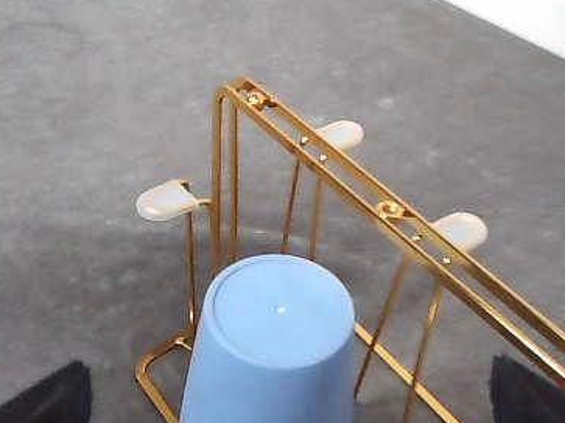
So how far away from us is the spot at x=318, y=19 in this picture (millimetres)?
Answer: Approx. 744 mm.
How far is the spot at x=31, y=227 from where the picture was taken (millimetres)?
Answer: Approx. 495 mm.
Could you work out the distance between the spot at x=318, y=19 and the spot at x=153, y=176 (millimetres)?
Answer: Approx. 302 mm.
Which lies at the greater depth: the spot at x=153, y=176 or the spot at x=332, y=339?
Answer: The spot at x=153, y=176.
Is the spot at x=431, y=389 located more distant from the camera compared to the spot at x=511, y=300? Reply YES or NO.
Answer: YES.
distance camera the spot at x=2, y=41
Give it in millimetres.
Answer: Approx. 678 mm.
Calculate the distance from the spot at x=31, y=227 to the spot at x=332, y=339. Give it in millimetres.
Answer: Approx. 312 mm.
